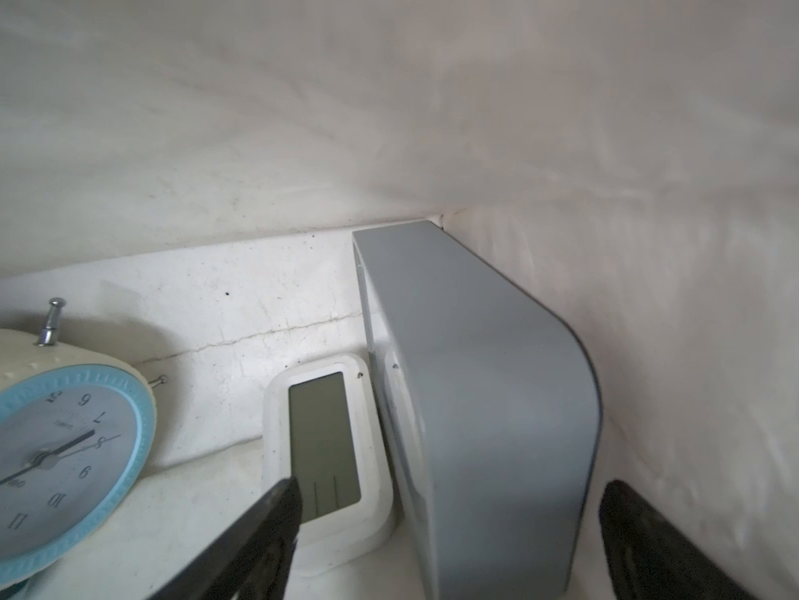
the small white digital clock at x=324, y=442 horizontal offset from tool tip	left 2.5in
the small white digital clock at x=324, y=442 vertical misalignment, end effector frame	down 2.0in
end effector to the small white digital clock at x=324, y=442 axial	2.4in
